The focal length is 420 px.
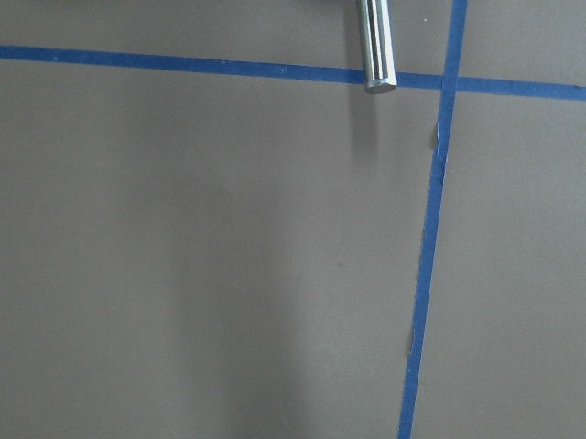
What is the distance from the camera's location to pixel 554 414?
12.65 inches

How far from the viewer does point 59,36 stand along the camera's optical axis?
1.016 ft

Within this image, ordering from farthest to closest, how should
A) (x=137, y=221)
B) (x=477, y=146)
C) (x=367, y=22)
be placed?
(x=137, y=221) → (x=477, y=146) → (x=367, y=22)

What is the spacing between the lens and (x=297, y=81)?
0.995 feet

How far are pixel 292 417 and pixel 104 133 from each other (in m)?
0.26

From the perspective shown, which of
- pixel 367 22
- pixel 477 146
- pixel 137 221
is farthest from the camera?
pixel 137 221

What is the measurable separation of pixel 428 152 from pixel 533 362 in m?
0.18

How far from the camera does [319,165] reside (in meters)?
0.31

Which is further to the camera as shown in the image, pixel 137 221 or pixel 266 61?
pixel 137 221

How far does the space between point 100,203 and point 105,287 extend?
6.6 centimetres

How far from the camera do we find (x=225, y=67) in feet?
1.00

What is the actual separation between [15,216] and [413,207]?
305mm

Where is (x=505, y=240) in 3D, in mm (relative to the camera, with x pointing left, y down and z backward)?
(-154, 16, -308)

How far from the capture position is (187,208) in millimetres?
319

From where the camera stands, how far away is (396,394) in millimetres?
327

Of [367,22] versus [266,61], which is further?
[266,61]

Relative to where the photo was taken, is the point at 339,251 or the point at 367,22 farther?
the point at 339,251

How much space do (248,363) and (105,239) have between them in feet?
0.48

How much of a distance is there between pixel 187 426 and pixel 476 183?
0.29 metres

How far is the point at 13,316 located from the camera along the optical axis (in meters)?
0.34

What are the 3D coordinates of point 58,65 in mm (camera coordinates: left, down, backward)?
(175, -113, -312)

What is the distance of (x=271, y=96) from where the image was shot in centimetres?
30.6

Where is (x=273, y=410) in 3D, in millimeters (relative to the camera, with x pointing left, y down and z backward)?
(16, 152, -335)
